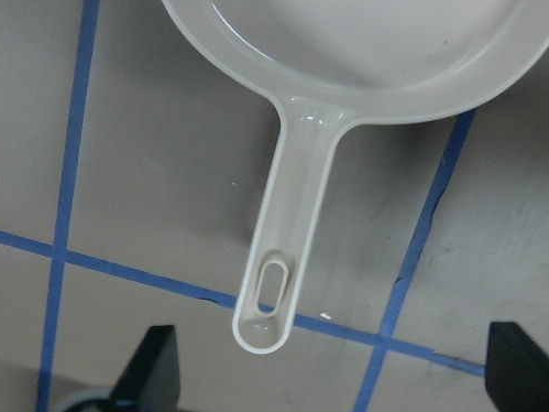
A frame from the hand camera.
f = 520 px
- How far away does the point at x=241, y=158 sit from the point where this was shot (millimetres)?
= 364
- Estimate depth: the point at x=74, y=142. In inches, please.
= 14.6
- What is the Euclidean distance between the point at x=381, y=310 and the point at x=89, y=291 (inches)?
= 8.7
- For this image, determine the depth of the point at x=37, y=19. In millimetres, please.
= 356
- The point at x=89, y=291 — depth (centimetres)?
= 39.6
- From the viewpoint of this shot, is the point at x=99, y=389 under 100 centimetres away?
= Yes.
